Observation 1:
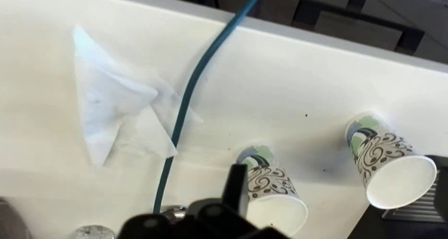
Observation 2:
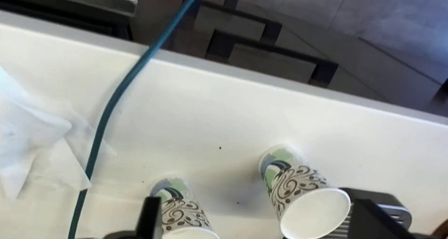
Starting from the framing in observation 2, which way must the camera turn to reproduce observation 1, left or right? left
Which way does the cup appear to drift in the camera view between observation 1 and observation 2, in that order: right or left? left
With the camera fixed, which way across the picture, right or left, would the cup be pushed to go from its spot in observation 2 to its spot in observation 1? right
